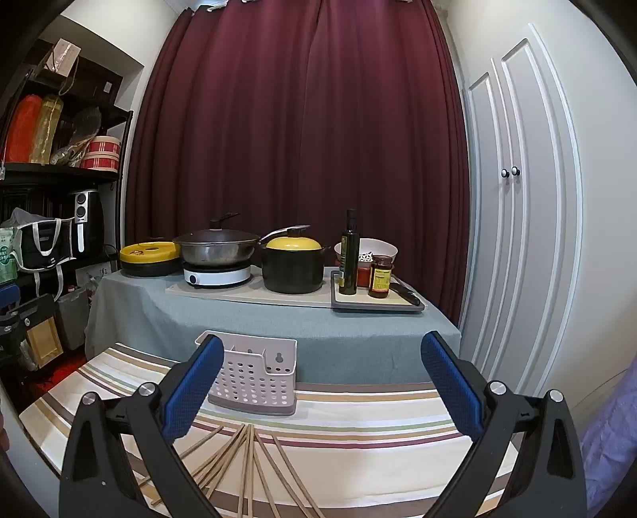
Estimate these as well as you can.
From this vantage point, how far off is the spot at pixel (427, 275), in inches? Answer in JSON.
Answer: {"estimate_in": 40.3}
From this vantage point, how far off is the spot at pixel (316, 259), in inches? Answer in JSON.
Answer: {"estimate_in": 31.4}
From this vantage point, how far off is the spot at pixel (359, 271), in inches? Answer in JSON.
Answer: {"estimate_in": 31.8}
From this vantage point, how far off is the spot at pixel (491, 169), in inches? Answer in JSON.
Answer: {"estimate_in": 32.0}
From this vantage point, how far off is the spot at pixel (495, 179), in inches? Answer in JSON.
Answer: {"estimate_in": 31.3}
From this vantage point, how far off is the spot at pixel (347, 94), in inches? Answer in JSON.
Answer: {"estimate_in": 37.2}
